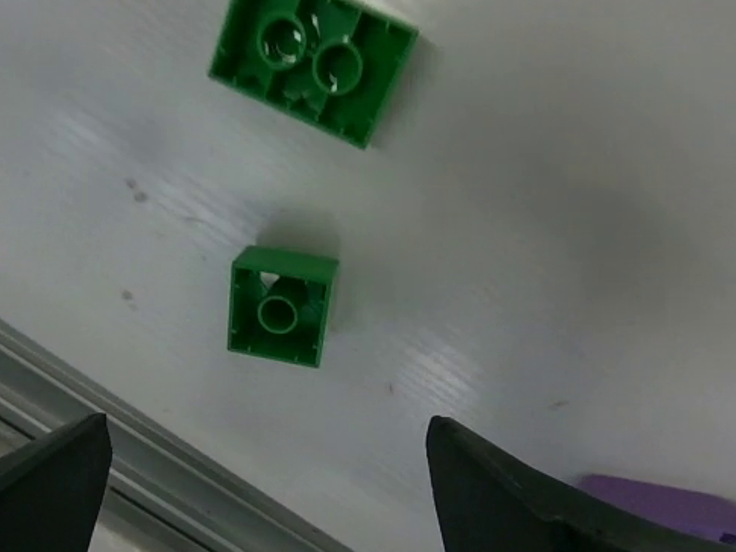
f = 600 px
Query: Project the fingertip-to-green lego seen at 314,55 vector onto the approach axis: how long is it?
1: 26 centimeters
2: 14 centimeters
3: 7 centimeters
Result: 3
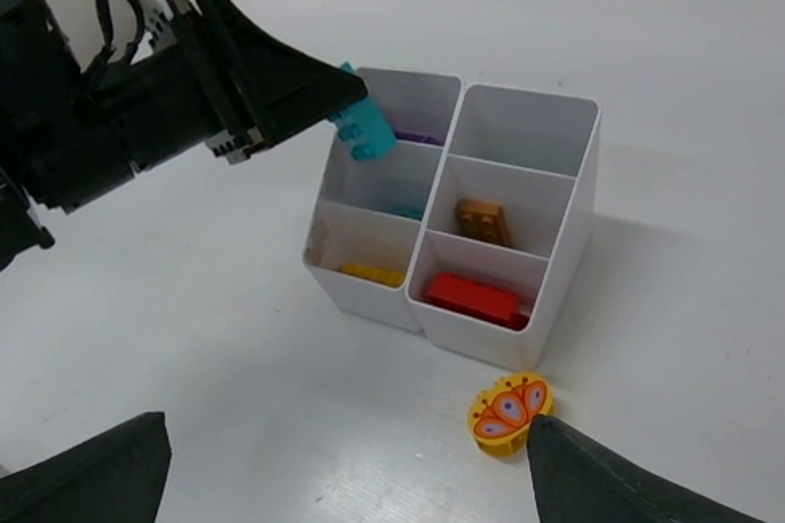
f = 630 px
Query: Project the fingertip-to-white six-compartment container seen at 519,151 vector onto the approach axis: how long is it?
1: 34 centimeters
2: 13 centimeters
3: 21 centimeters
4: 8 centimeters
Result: 1
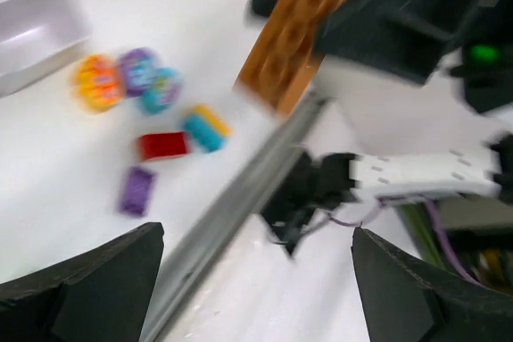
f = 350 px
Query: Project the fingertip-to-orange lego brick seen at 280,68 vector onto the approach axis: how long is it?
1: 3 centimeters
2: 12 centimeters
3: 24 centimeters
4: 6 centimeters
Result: 4
